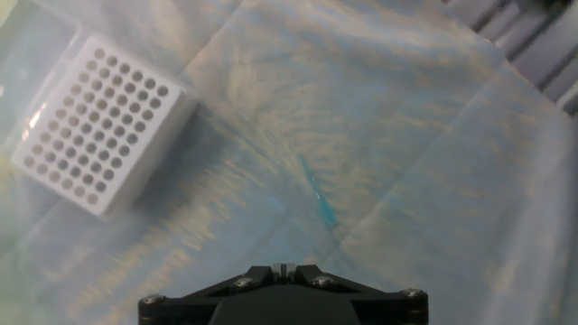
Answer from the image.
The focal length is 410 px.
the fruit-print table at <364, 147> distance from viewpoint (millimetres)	not found
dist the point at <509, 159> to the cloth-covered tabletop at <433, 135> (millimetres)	74
